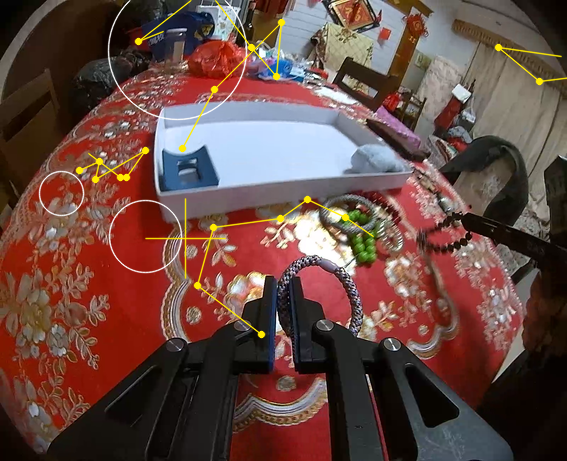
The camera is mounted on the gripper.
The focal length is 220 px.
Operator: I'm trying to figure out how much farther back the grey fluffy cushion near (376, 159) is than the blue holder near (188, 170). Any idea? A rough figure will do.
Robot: 0.05m.
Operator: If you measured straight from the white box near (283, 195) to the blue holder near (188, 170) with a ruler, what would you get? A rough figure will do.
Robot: 0.10m.
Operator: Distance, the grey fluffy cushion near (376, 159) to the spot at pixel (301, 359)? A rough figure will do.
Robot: 0.26m.
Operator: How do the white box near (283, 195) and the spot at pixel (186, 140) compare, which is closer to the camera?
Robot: The white box near (283, 195).
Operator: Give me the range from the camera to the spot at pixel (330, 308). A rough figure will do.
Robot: 0.16m.
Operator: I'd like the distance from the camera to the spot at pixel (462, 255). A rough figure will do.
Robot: 0.24m.
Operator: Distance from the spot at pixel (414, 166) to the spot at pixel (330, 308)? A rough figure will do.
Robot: 0.40m.
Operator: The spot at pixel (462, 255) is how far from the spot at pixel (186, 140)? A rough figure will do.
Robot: 0.44m.
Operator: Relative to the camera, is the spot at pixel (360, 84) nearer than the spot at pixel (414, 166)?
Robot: No.
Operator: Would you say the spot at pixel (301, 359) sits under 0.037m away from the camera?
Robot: No.
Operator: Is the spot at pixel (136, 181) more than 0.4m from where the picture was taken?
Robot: No.
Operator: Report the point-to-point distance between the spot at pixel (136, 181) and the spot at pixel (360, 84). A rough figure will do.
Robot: 3.31m.
